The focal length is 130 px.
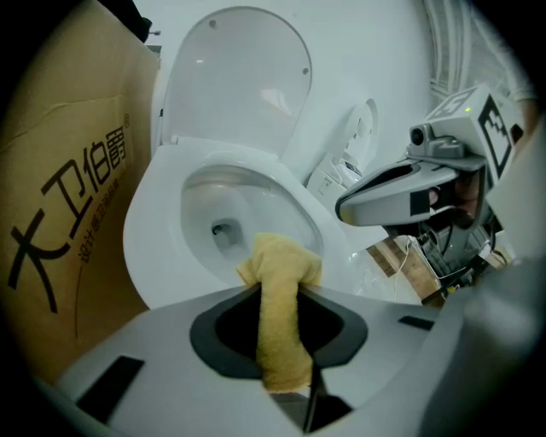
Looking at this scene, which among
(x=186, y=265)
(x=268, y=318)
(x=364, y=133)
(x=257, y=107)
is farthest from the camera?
(x=364, y=133)

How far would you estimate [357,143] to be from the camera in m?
0.729

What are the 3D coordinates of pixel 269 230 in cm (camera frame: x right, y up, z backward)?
(-1.2, -3.5, -38.1)

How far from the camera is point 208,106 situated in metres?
0.222

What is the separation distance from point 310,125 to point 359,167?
56.2 centimetres

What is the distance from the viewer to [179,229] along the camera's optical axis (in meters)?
0.122

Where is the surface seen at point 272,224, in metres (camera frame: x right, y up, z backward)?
(-0.002, -0.017, -0.381)

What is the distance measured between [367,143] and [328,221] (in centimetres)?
97.9

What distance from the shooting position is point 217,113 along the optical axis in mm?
243

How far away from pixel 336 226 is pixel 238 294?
0.255 m

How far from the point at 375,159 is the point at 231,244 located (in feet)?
3.934

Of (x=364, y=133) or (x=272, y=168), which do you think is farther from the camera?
(x=364, y=133)

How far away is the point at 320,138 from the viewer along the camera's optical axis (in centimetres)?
71.9

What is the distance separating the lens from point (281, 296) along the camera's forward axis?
80 millimetres

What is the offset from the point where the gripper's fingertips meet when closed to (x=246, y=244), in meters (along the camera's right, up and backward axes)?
(-0.091, -0.025, -0.275)

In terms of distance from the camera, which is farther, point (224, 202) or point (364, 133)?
point (364, 133)

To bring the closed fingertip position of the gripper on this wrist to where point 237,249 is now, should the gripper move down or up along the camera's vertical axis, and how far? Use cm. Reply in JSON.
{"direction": "down", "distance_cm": 4.3}

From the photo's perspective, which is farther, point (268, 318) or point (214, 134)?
point (214, 134)

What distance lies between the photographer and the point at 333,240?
0.239 meters

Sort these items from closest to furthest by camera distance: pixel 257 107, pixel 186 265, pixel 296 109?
pixel 186 265, pixel 257 107, pixel 296 109

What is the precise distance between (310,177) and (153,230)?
921 mm

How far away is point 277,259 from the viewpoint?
0.101 metres

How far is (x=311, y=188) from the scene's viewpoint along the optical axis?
2.825ft

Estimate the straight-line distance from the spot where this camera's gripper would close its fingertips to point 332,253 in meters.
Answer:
0.149

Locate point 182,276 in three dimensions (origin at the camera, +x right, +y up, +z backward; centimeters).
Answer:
(-7.7, -4.9, -9.1)

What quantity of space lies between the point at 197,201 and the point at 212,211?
0.191 feet

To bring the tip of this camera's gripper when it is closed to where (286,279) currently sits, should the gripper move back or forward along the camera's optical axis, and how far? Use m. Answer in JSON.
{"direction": "back", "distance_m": 0.019}
